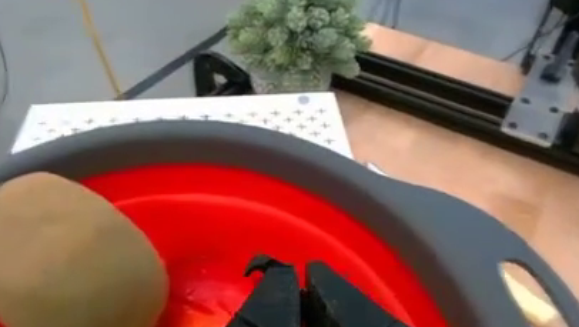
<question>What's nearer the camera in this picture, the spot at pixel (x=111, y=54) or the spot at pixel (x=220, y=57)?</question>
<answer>the spot at pixel (x=220, y=57)</answer>
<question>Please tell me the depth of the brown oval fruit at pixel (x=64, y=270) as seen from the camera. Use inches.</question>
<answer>approximately 4.5 inches</answer>
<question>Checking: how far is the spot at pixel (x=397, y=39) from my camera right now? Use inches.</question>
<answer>approximately 26.8 inches</answer>
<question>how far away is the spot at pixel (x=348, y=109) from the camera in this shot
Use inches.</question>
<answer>approximately 22.2 inches</answer>
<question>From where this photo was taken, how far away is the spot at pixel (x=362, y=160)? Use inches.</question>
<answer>approximately 19.6 inches</answer>
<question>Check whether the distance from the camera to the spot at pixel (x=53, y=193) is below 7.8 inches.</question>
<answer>yes</answer>
